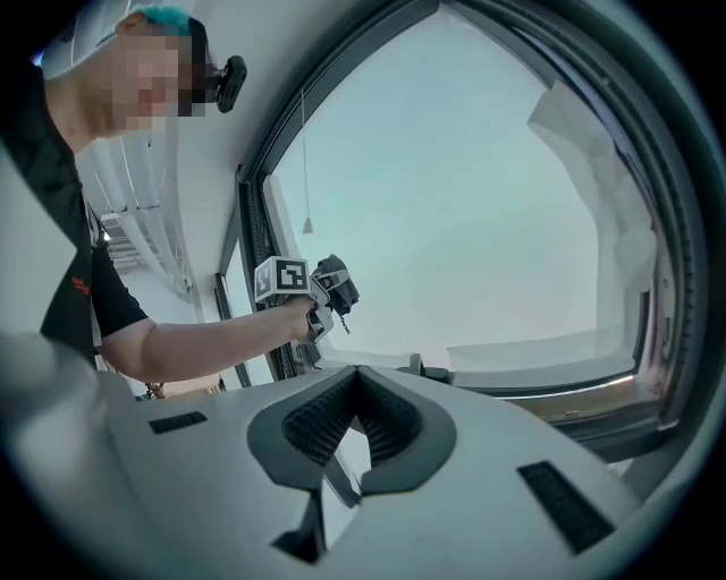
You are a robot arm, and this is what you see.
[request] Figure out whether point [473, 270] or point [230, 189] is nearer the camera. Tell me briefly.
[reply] Point [473, 270], it seems.
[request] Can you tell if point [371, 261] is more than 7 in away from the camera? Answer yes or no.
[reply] yes
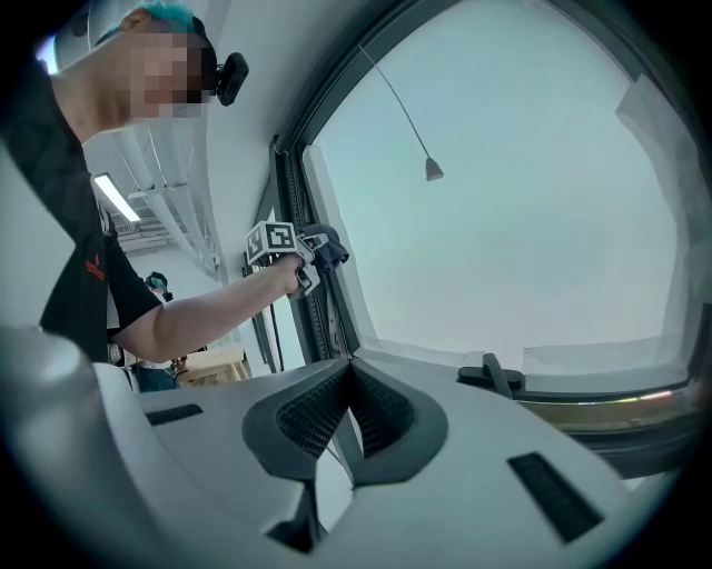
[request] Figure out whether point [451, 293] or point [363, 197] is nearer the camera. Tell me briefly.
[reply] Point [451, 293], it seems.
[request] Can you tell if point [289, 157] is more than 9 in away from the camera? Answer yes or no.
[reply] yes
